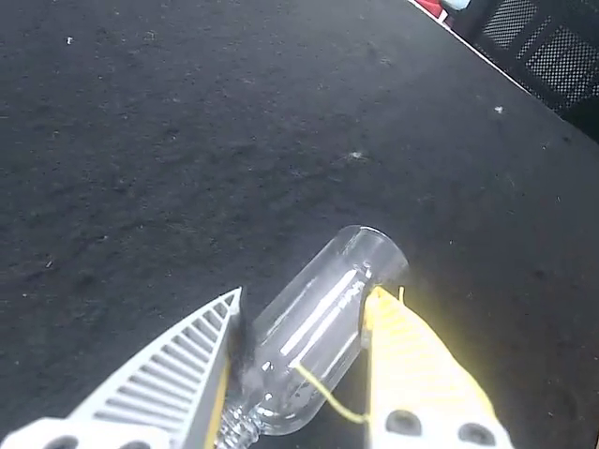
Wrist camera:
What is the distance between point (187, 308) and point (578, 273), measured point to point (cm)? Number only. 23.9
Estimate the true distance between point (482, 306) and point (543, 252). I need it in cm. Number only. 6.9
Say which is nearer to the lens: point (187, 308) or point (104, 46). point (187, 308)
Is it the case that point (506, 97) is closer to the camera than point (543, 252)? Write 1 for yes and 0 for no. 0
point (294, 436) vs point (482, 306), which is further away point (482, 306)
What is the true 3D distance from point (104, 46) to point (294, 436) (cm)? Number only. 23.7
Check whether the distance from the camera to point (578, 273) is below 50 centimetres. Write 1 for yes and 0 for no. 1
